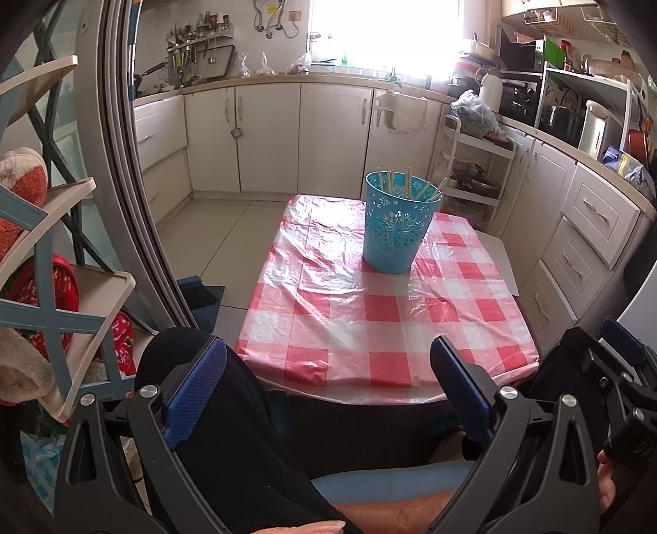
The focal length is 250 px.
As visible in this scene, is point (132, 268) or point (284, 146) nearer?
point (132, 268)

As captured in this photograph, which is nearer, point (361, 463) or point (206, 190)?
point (361, 463)

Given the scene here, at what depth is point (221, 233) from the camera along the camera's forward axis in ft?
4.132

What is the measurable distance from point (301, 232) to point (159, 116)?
1.124 m

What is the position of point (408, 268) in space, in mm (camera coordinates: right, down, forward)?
(159, 3, 473)

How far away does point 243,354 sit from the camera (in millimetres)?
306

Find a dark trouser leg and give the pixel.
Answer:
(230, 431)

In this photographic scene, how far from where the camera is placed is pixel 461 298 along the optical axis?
421 millimetres

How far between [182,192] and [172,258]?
1.819ft

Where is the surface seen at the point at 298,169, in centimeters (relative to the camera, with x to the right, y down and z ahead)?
(-16.2, -55.7, 136.8)

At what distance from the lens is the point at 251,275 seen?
1042 millimetres

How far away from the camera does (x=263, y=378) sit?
296 millimetres

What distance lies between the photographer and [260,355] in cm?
30.9

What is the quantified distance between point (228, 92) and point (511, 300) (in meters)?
1.517

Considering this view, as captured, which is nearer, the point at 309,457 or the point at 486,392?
the point at 486,392

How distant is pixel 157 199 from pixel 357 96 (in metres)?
1.202

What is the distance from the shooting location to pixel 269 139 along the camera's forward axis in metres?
1.252

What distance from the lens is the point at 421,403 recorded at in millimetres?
278
